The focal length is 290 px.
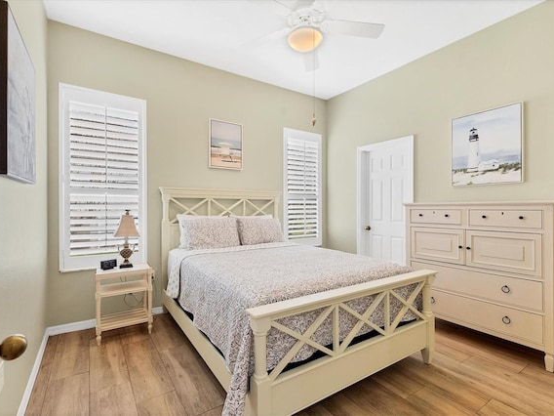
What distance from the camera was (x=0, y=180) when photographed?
133 cm

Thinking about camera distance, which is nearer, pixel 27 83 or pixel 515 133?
pixel 27 83

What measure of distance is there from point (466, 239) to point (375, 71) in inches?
96.1

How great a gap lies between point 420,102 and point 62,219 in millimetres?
4165

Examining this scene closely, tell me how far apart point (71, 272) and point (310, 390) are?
2.54 meters

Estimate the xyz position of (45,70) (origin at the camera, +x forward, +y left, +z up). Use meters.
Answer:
(2.55, 2.13, 1.26)

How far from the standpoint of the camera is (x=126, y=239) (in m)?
2.85

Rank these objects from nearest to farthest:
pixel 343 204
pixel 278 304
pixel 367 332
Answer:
pixel 278 304 < pixel 367 332 < pixel 343 204

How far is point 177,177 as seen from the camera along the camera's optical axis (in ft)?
11.1

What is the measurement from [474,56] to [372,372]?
3.22 meters

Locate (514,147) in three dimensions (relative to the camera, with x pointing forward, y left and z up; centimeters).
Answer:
(276, -223, 56)

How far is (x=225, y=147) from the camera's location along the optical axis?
3744 mm

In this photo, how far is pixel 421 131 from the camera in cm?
352

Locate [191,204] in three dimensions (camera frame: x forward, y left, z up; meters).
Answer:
(3.48, 1.06, 0.04)

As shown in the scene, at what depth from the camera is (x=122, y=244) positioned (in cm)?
301

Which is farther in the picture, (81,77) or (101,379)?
(81,77)

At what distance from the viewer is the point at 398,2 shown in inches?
99.5

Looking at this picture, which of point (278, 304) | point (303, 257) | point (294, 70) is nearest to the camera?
point (278, 304)

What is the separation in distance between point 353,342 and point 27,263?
2223mm

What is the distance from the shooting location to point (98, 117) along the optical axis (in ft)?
9.59

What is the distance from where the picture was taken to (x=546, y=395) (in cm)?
193

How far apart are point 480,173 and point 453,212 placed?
0.60 metres

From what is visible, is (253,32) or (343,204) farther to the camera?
(343,204)
